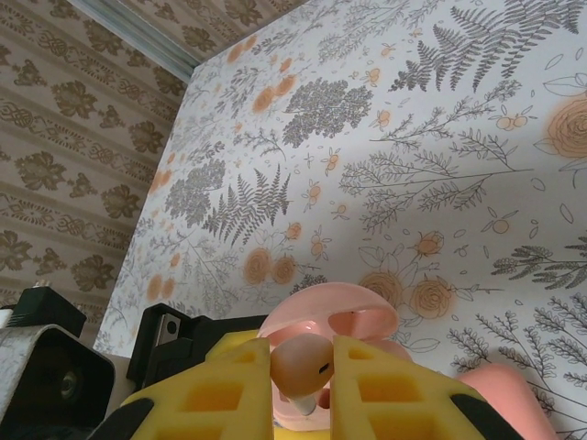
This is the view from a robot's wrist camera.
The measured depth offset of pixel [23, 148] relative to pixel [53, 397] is 484mm.
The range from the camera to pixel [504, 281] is 216mm.
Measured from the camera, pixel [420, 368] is 73mm away.
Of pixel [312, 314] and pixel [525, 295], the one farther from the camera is pixel [525, 295].
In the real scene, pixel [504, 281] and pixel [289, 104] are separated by 320mm, point to point.
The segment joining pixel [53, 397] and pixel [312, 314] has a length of 75mm.
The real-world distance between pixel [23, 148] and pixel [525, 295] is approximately 709mm.
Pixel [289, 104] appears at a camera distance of 442mm.
